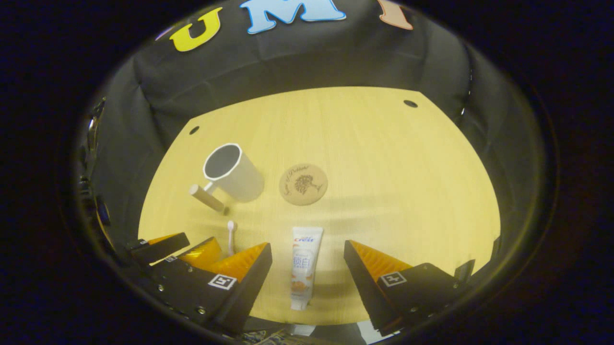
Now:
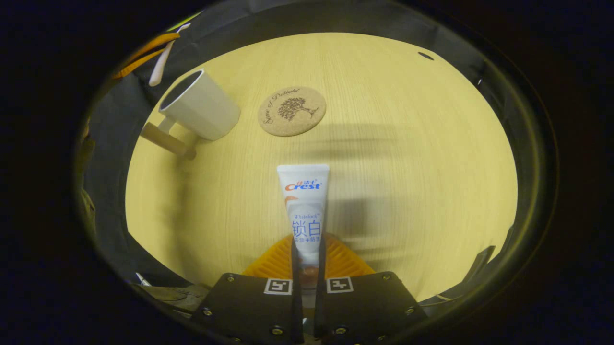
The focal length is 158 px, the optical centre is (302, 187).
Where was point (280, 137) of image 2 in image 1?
[296, 206]
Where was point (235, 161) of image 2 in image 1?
[263, 220]
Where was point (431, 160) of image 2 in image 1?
[401, 217]
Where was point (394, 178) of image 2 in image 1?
[373, 233]
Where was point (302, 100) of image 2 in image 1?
[311, 178]
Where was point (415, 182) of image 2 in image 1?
[388, 234]
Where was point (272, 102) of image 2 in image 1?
[289, 177]
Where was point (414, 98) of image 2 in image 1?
[393, 168]
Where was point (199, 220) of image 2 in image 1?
hidden
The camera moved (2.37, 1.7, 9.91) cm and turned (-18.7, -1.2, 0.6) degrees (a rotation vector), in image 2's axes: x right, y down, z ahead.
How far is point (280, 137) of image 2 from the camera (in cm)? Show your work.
Same point in image 1: (296, 206)
Lens distortion: too large to triangulate
Estimated depth ≈ 19.7 cm
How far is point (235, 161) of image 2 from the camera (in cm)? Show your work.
Same point in image 1: (263, 220)
Lens distortion: too large to triangulate
Estimated depth ≈ 20.5 cm
